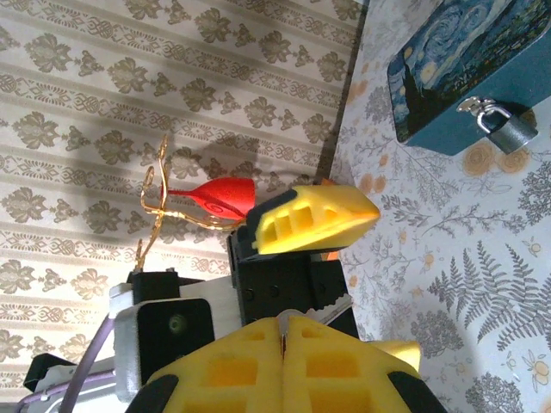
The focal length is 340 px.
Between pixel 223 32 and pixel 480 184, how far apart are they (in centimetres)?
57.2

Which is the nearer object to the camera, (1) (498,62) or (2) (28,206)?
(1) (498,62)

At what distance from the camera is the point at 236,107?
28.22 inches

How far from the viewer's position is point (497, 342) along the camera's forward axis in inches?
12.35

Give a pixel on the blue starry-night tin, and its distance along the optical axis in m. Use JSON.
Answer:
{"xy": [457, 69], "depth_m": 0.321}

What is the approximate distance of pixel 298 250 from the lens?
18.3cm

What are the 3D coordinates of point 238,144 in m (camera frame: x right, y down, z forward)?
(-0.087, -0.135, 0.730)

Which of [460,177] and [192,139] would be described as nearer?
[460,177]

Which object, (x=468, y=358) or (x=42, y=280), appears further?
(x=42, y=280)

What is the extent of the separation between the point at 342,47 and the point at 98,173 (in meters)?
0.592

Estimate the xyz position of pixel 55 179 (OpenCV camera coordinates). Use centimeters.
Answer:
(-42.8, -5.2, 64.0)

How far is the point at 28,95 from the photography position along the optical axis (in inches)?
23.91

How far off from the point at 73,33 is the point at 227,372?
0.743m

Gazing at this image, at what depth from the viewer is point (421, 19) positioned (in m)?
0.508

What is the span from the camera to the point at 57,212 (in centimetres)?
64.9

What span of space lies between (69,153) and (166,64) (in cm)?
25.7

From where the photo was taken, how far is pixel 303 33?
0.733m

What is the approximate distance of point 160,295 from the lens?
15.9cm

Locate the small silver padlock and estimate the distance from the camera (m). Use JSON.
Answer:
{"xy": [502, 129], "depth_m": 0.317}
